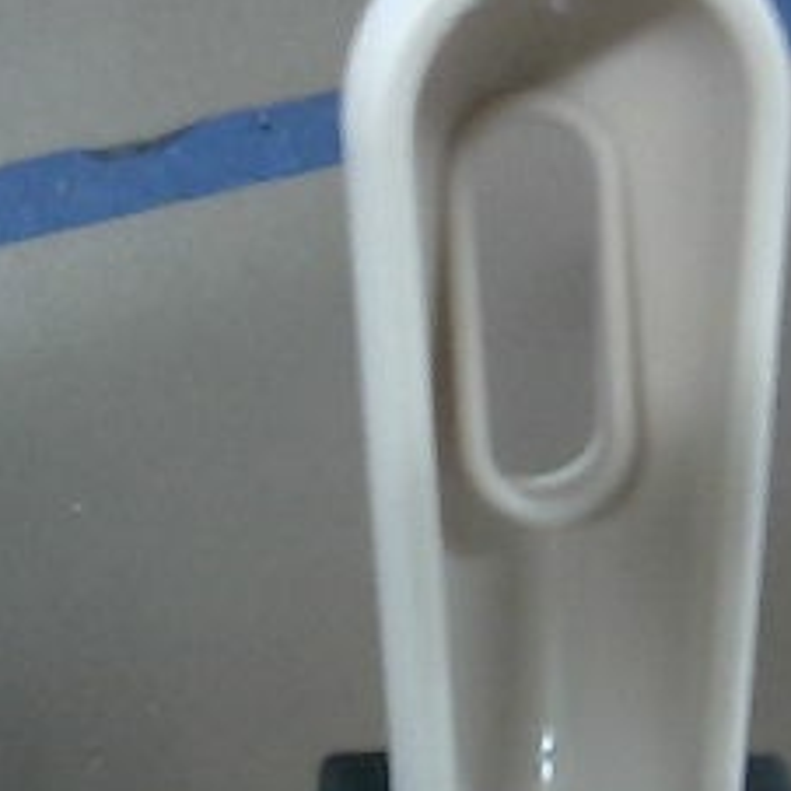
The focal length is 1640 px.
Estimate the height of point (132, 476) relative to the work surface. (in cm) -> Measured up from the work surface, point (132, 476) is at 0.0cm.
